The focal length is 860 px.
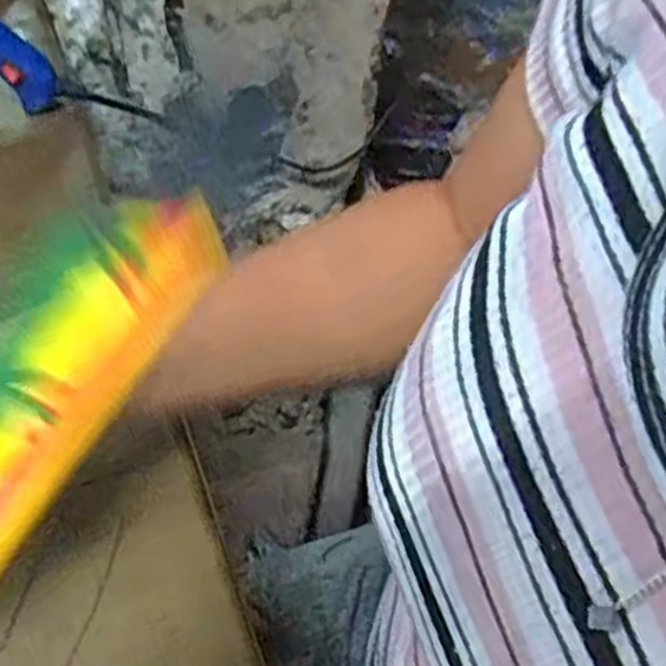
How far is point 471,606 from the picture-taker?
0.214m

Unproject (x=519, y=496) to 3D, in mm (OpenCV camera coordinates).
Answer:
(44, 41, 211)

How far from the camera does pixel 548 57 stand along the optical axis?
0.319 metres

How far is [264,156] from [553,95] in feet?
1.171

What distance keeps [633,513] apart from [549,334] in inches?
1.95

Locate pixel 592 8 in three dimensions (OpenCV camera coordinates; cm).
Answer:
(7.6, -9.4, 29.3)

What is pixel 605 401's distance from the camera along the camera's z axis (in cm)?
20.0

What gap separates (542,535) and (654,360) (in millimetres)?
46

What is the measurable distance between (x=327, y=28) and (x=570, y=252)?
411mm

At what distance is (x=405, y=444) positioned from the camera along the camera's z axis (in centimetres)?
24.3

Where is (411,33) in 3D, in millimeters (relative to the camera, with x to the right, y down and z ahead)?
(67, -272, 892)

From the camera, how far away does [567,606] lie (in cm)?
19.6

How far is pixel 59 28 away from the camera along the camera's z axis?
626 mm

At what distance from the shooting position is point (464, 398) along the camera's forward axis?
231 millimetres

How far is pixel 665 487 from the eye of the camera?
7.30 inches

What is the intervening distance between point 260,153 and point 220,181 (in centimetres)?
3.5

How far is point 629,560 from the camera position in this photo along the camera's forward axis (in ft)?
0.617
